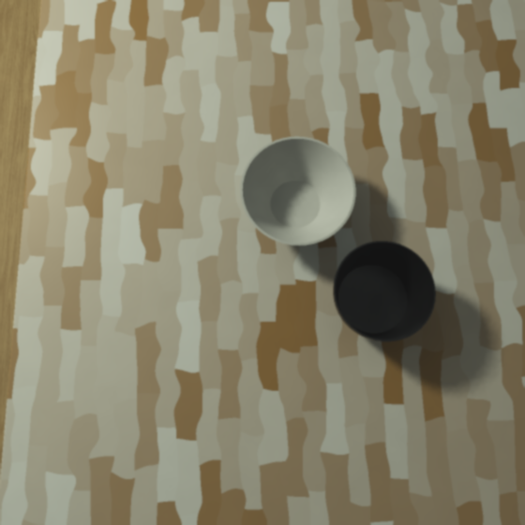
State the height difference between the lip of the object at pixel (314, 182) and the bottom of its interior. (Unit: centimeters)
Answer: 5.7
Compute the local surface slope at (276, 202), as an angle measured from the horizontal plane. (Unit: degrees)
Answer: 1
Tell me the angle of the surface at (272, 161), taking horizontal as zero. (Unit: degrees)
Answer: 56
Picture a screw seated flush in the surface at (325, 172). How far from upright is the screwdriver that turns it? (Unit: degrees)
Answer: 56
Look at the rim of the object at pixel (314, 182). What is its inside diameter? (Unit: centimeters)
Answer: 14.9
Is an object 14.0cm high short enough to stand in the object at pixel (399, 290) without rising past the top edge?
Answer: no
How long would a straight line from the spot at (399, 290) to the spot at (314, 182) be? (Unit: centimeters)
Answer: 19.5
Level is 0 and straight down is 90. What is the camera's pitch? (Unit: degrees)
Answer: 77
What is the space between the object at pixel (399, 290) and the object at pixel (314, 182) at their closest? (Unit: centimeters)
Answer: 3.4
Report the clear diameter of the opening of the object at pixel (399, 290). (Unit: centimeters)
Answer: 12.3
